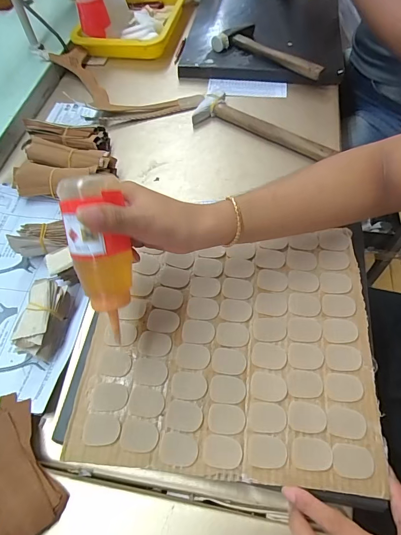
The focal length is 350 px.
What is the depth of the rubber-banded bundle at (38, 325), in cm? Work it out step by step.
Edge pixels: (55, 280), (26, 353)
Real span ~ 9.2 cm
Span in the image = sqrt((55 - 26)**2 + (353 - 280)**2) = 79 px
Depth = focal length * real span / span in the image = 350 * 9.2 / 79 = 40.8 cm
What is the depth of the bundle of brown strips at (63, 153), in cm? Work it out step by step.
Edge pixels: (25, 145), (114, 162)
Real span ~ 13.7 cm
Span in the image = sqrt((114 - 25)**2 + (162 - 145)**2) = 91 px
Depth = focal length * real span / span in the image = 350 * 13.7 / 91 = 52.7 cm
